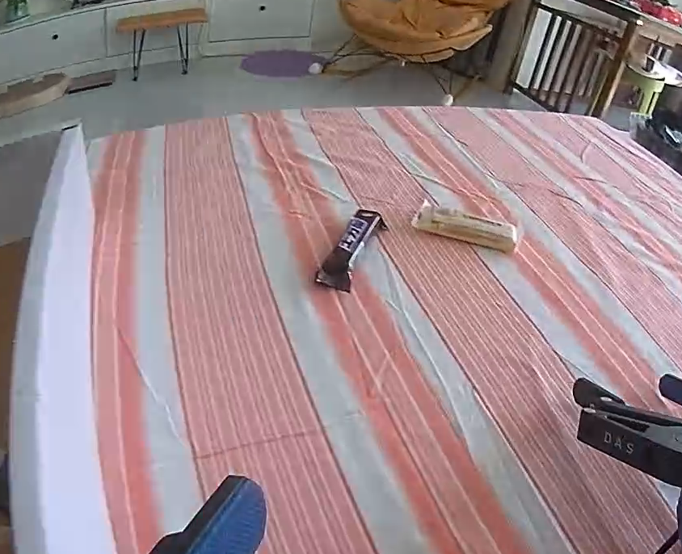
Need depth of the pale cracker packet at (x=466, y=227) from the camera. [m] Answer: Depth: 0.454 metres.
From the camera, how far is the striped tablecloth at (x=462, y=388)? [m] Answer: It's about 0.322 metres away.
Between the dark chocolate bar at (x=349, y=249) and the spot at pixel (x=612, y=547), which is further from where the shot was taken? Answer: The dark chocolate bar at (x=349, y=249) is the more distant one.
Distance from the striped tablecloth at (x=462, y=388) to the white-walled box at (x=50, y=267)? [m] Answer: Around 0.271 metres, point to point.
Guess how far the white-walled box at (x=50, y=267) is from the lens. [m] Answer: The depth is 0.245 metres.
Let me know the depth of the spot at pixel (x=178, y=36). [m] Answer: 2.395 metres or so.
